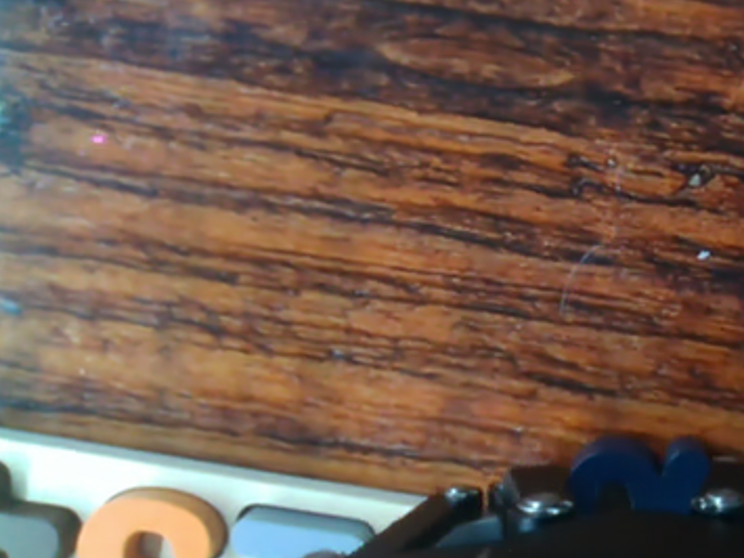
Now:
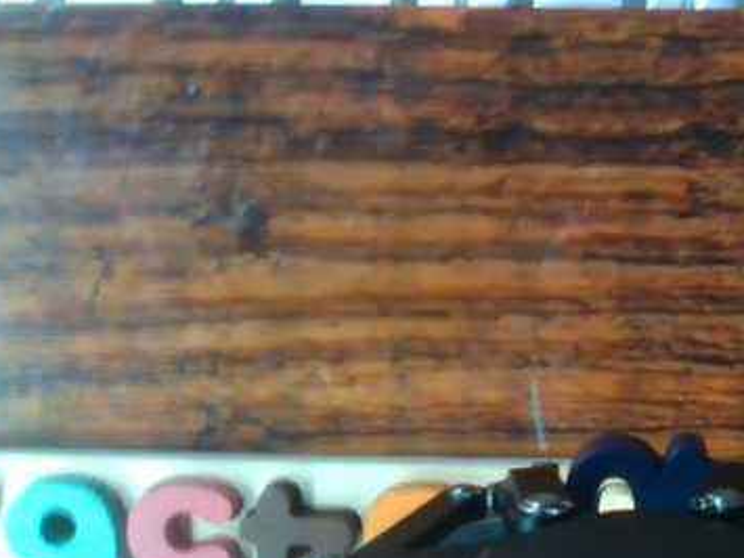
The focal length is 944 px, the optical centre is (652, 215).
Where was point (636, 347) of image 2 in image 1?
[470, 354]
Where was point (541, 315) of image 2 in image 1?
[355, 296]
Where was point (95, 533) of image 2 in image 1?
out of view
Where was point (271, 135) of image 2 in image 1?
[51, 14]
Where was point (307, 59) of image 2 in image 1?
out of view
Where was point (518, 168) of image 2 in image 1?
[353, 104]
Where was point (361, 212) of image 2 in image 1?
[146, 132]
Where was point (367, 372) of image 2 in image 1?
[125, 337]
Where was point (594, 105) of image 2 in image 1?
[463, 38]
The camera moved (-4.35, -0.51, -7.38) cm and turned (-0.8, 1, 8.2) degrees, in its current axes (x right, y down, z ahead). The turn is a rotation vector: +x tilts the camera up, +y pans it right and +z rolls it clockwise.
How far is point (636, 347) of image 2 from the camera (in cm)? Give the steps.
Match in image 1: (470, 354)
Lens distortion: small
Corrected for the turn = (470, 354) rotated by (0.8, -1, -8.2) degrees = (474, 367)
Shift in x = 474 - 636 = -162 px
Pixels from centre = 474 - 652 = -178 px
Depth = (focal length · move right - pixels from centre · move ahead) / shift = (944 · (-4.35) - (-178) · (-7.38)) / (-162) = (-4106.4 - 1313.64) / (-162) = -5420.04 / (-162) = 33.5 cm
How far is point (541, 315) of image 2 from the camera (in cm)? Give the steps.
Match in image 1: (355, 296)
Lens distortion: small
Corrected for the turn = (355, 296) rotated by (0.8, -1, -8.2) degrees = (351, 326)
Shift in x = 351 - 541 = -190 px
Pixels from centre = 351 - 652 = -301 px
Depth = (focal length · move right - pixels from centre · move ahead) / shift = (944 · (-4.35) - (-301) · (-7.38)) / (-190) = (-4106.4 - 2221.38) / (-190) = -6327.78 / (-190) = 33.3 cm
